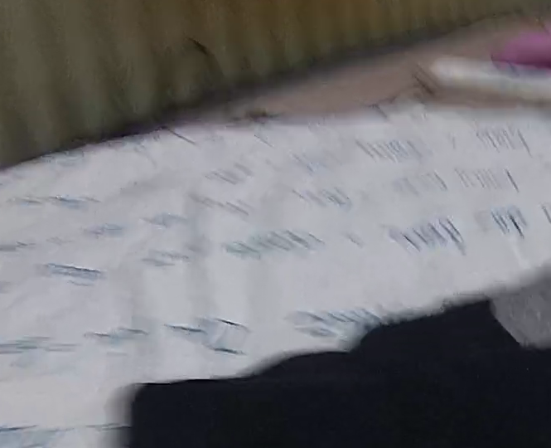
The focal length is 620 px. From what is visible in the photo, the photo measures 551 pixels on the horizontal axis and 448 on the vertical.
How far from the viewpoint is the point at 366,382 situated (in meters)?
0.166

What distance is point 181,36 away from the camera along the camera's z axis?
90.5 centimetres

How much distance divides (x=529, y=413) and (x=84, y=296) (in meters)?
0.215

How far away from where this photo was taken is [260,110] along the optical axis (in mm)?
909

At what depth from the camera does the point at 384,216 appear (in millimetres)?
319

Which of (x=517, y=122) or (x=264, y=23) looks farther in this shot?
(x=264, y=23)

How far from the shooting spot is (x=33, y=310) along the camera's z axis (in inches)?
11.39

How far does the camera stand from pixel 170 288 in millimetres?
284

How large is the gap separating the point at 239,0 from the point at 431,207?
74.8 cm

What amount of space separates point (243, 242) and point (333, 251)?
0.050m

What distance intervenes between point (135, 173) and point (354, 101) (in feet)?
1.516

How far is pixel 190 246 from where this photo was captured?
322mm

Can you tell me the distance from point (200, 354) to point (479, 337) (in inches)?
4.05

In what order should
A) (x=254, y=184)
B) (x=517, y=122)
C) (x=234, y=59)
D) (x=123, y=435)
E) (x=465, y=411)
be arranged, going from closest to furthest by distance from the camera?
(x=465, y=411) < (x=123, y=435) < (x=254, y=184) < (x=517, y=122) < (x=234, y=59)

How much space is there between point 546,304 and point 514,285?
0.022 m

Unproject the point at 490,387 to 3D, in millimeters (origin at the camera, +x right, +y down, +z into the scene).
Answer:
(59, 44, 160)

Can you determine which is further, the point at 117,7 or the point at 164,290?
the point at 117,7

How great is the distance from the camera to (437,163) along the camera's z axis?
38.0cm

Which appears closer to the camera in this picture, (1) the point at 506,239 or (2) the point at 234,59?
(1) the point at 506,239

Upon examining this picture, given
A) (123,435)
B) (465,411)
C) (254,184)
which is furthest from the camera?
(254,184)

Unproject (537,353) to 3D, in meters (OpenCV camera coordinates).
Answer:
(0.079, 0.037, 0.173)

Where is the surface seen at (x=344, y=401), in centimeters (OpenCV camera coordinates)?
(1.8, 4.7, 15.9)

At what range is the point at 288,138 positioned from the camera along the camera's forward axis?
46.7cm
